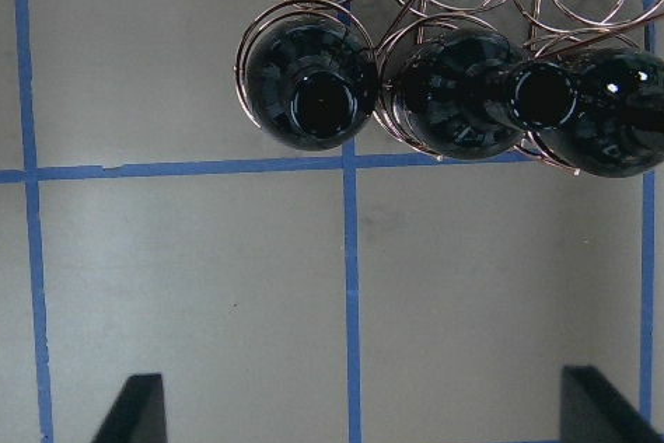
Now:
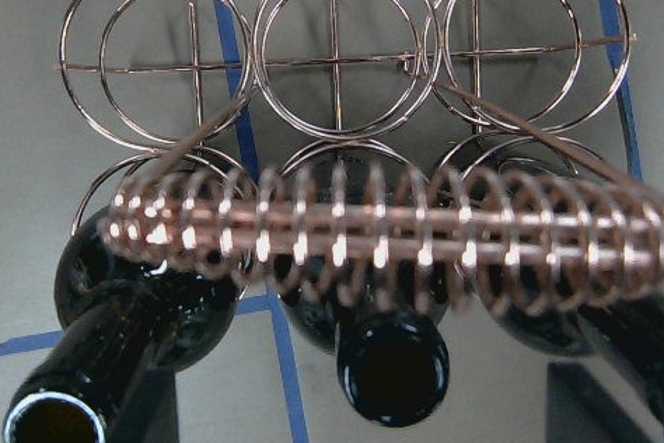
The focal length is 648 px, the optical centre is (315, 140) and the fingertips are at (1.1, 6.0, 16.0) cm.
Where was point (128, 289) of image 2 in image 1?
[315, 64]
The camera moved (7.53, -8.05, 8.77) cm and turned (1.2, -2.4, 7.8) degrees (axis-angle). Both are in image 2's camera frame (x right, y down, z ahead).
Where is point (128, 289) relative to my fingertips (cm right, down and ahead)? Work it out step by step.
Match in image 1: (315, 64)
Lens distortion: small
With the camera's turn undone = (315, 64) rotated by (-1.2, 2.4, -7.8) degrees = (333, 77)
Disparity in y = 77 − 289 = -212 px
Pixels from centre = 77 − 140 = -63 px
Depth = (focal length × move down − pixels from centre × move ahead) / disparity = (648 × (-8.05) − (-63) × 8.77) / (-212) = (-5216.4 − (-552.51)) / (-212) = -4663.89 / (-212) = 22.0 cm
Right of the camera = (x − centre x) × depth / focal length = (128 − 315) × 22.0 / 648 = -6.3 cm
Down from the camera = (y − centre y) × depth / focal length = (289 − 140) × 22.0 / 648 = 5.1 cm
Offset = (right, down, depth) − fingertips = (-6.3, 5.1, 22.0) − (1.1, 6.0, 16.0) = (-7.4, -0.9, 6.0) cm
Between the fingers? no
